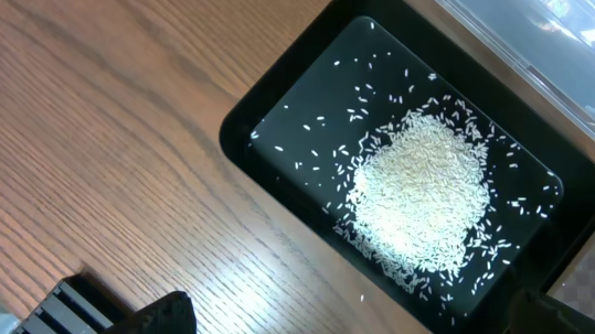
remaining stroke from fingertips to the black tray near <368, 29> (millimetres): 281
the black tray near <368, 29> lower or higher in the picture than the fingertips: higher
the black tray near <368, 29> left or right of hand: right
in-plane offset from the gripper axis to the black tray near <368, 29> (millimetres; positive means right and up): [16, 55]
